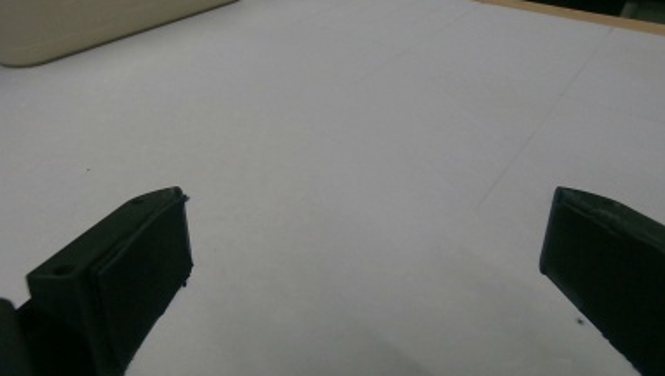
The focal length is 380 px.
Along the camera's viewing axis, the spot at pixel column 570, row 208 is 3.3 in out.
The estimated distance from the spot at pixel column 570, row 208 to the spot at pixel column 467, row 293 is 2.9 in.
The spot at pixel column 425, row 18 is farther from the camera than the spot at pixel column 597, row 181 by 6.8 in.
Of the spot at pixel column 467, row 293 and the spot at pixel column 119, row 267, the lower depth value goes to the spot at pixel column 119, row 267.
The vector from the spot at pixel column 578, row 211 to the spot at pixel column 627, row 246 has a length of 0.5 in.
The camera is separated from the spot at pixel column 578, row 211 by 3.2 in.
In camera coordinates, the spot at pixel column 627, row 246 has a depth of 2.8 in.
